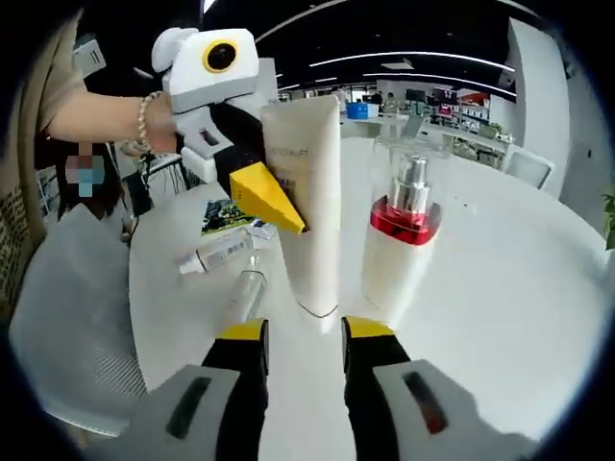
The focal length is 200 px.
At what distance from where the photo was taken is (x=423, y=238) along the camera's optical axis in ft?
0.292

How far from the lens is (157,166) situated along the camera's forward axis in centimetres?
50.1

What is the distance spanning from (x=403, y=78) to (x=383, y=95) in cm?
88.3

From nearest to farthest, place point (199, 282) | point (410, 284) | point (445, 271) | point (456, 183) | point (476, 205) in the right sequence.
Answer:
point (410, 284)
point (445, 271)
point (199, 282)
point (476, 205)
point (456, 183)

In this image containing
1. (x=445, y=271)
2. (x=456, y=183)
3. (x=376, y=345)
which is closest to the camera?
(x=376, y=345)

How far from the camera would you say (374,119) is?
2389 millimetres

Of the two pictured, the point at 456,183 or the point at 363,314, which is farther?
the point at 456,183

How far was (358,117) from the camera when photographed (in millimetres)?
2415

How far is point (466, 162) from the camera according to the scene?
61.3cm

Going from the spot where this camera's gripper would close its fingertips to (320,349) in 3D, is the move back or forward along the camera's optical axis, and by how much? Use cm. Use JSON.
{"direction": "forward", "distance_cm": 3.3}

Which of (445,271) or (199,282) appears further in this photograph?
(199,282)

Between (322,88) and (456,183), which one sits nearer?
(456,183)

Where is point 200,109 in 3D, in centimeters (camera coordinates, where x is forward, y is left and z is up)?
(12.4, 8.4, 9.7)

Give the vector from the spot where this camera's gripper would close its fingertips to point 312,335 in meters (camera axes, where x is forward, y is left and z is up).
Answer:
(0.046, 0.004, -0.045)

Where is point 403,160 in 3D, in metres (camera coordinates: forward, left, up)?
(0.085, -0.047, 0.033)

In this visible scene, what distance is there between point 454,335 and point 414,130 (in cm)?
199.2

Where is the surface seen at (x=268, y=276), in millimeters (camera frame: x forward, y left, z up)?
(247, 46, -58)

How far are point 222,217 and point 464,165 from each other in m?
0.844

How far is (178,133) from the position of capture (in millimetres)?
118

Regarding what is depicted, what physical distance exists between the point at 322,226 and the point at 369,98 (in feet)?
19.299

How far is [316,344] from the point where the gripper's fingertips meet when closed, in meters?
0.063

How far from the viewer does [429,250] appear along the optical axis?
0.097 metres

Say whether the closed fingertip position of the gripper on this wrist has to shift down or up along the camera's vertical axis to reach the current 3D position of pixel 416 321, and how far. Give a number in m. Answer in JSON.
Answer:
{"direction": "down", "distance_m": 0.036}

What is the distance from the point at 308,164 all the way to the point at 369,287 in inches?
3.56

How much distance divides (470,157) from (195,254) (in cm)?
455.2

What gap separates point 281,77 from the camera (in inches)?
172.34

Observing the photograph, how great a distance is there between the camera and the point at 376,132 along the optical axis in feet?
8.508
